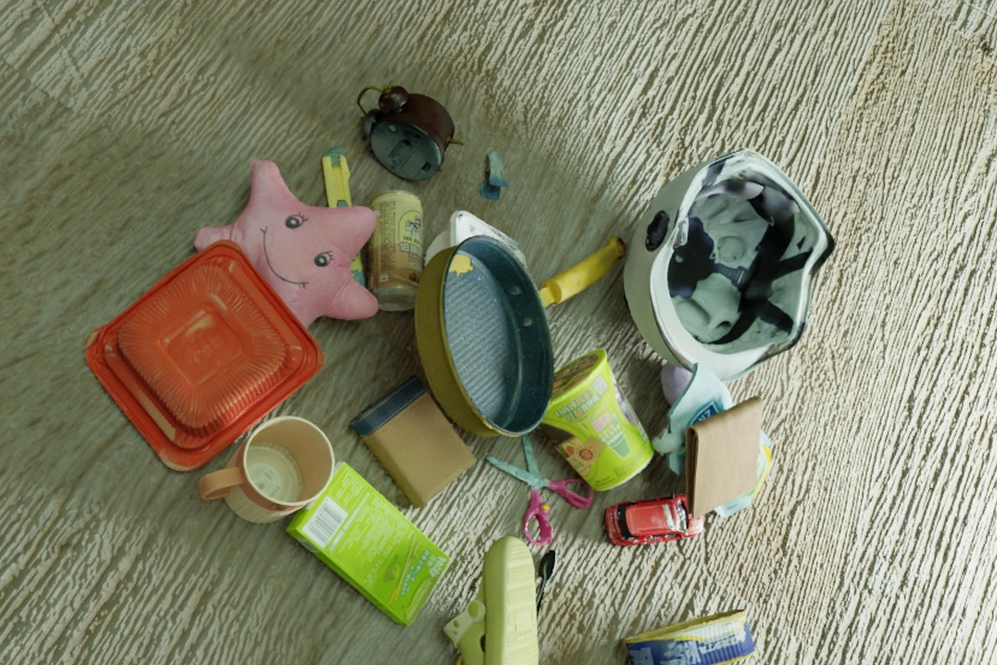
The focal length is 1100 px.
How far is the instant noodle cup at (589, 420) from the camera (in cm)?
118.3
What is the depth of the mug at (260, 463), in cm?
102.2
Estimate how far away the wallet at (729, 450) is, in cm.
119.1
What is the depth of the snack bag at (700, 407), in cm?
121.9
